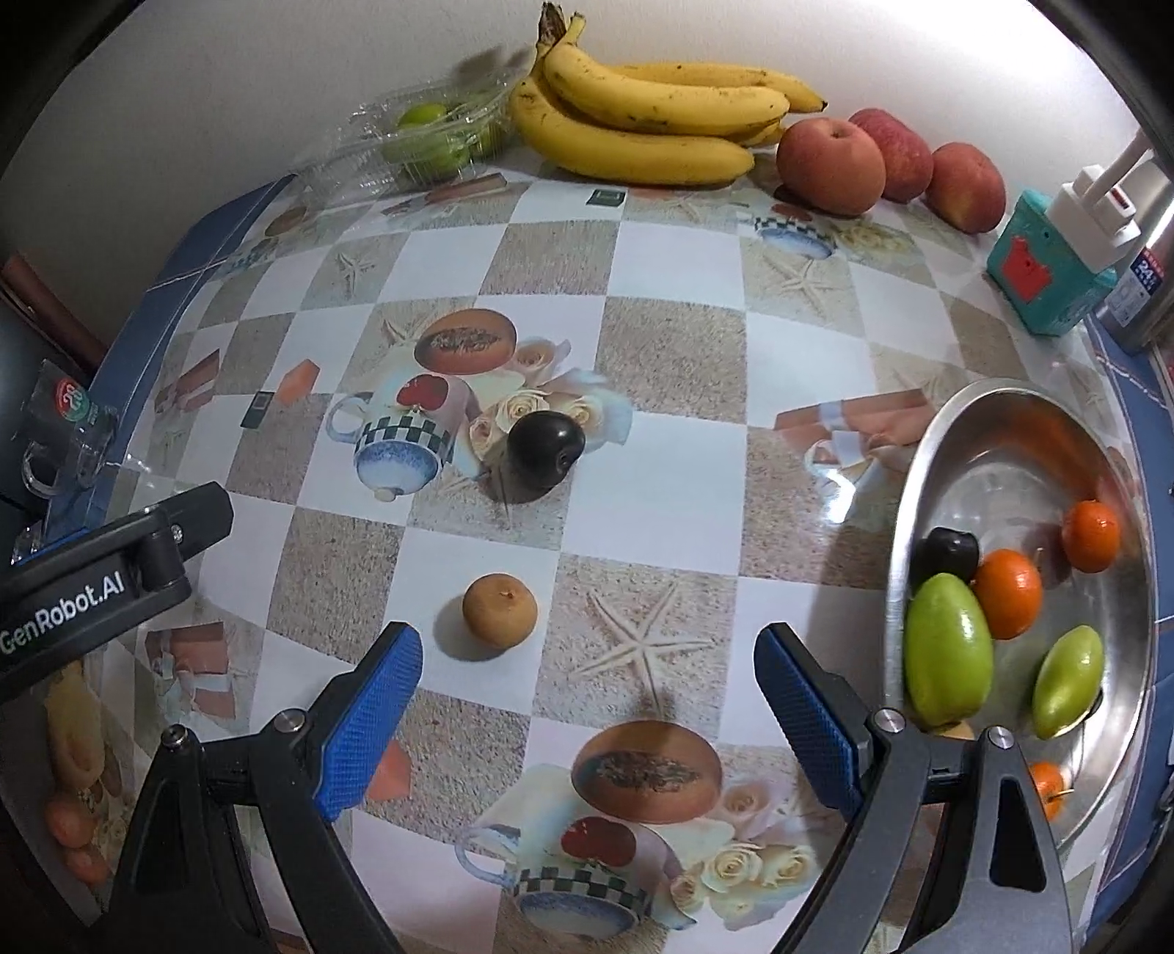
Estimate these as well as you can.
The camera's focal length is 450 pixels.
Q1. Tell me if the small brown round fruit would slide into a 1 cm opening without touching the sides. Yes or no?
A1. No

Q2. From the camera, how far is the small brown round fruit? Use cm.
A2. 13.9 cm

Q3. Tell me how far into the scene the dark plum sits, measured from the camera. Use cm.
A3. 13.0 cm

